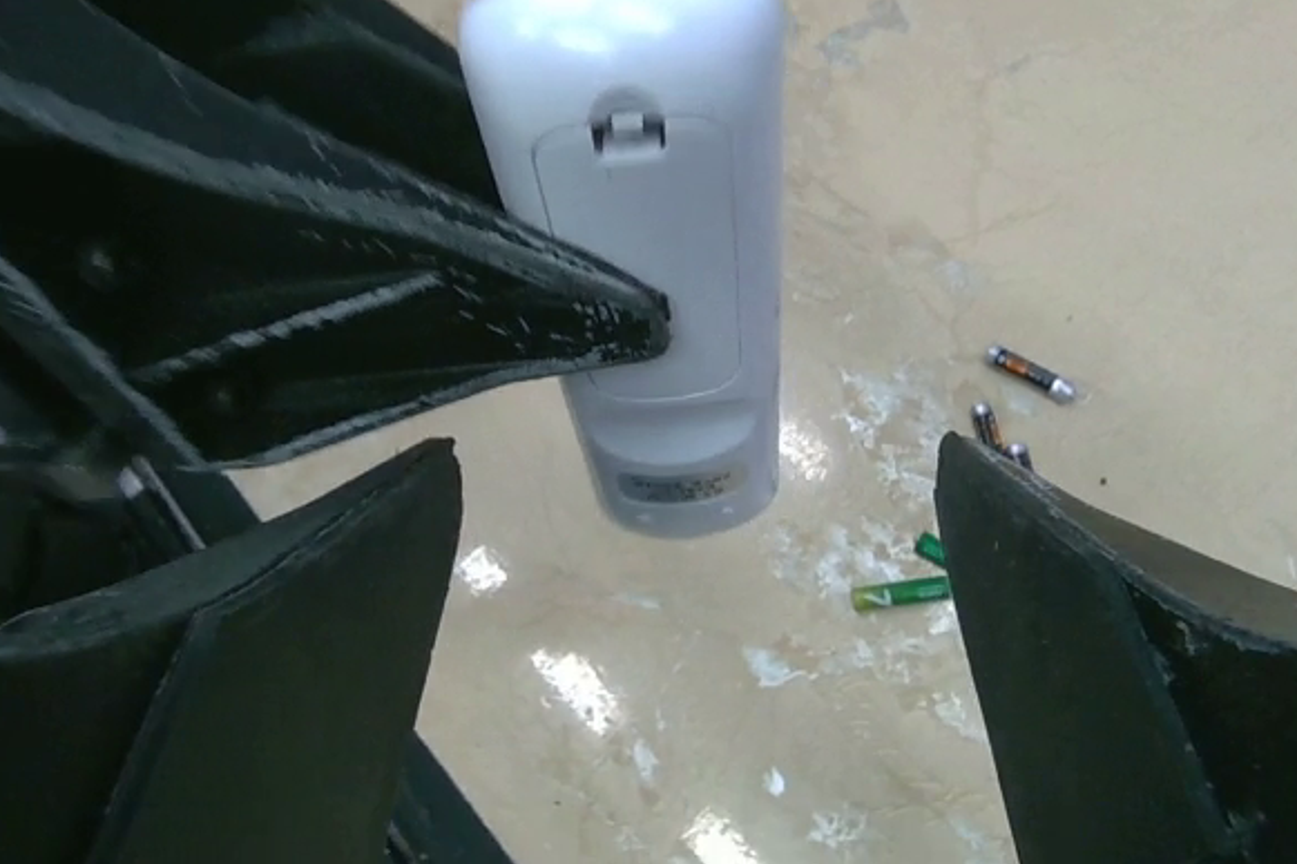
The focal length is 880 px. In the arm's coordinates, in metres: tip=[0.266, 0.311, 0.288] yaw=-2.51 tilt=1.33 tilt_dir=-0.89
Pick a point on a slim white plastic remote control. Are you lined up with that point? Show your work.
Slim white plastic remote control: at (623, 68)
Spot straight below the gripper: (744, 526)
Offset right in the picture: about 0.003 m
Offset up in the picture: about 0.033 m
Picture right, in the arm's axes = (cos(yaw), sin(yaw)) = (cos(-2.51), sin(-2.51)) = (-0.807, -0.590)
Picture up, in the arm's axes = (-sin(yaw), cos(yaw)) = (0.590, -0.807)
Move = offset right * picture right + offset up * picture up = 0.003 * (-0.807, -0.590) + 0.033 * (0.590, -0.807) = (0.017, -0.028) m
Goal = tip + move = (0.266, 0.311) + (0.017, -0.028) = (0.283, 0.283) m
Length of the move = sqrt(0.017^2 + (-0.028)^2) = 0.033 m
Lined up (within 0.02 m)? 0.033 >= 0.02, so no
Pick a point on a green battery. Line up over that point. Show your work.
Green battery: at (911, 592)
Spot straight below the gripper: (744, 526)
Offset right in the picture: about 0.036 m
Offset up in the picture: about 0.023 m (as if seen from straight overhead; perspective puts the point's pixel below the landing spot)
Picture right, in the arm's axes = (cos(yaw), sin(yaw)) = (cos(-2.51), sin(-2.51)) = (-0.807, -0.590)
Picture up, in the arm's axes = (-sin(yaw), cos(yaw)) = (0.590, -0.807)
Move = offset right * picture right + offset up * picture up = 0.036 * (-0.807, -0.590) + 0.023 * (0.590, -0.807) = (-0.015, -0.040) m
Goal = tip + move = (0.266, 0.311) + (-0.015, -0.040) = (0.251, 0.271) m
Length of the move = sqrt((-0.015)^2 + (-0.040)^2) = 0.043 m
Already lined up (within 0.02 m)? 0.043 >= 0.02, so no
